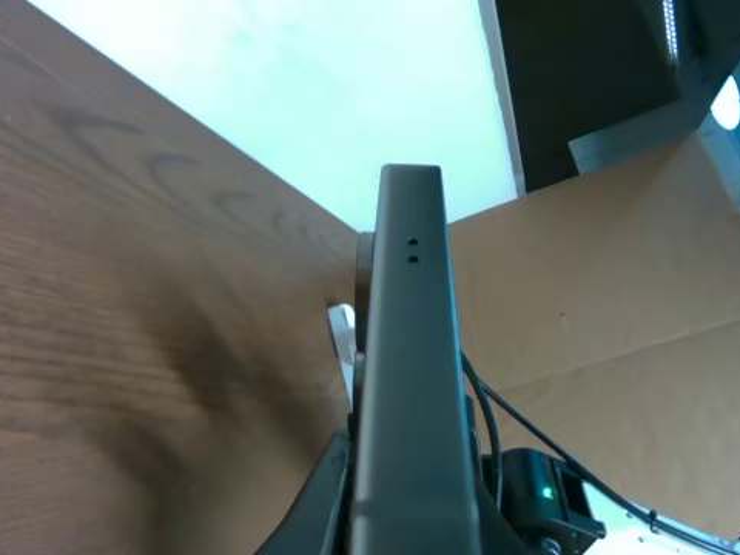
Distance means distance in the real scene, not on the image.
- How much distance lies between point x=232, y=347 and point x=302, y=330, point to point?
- 18.0 cm
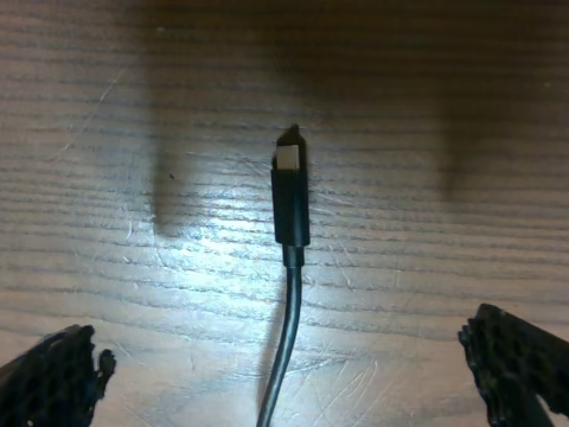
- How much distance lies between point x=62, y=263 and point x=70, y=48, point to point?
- 7.1 cm
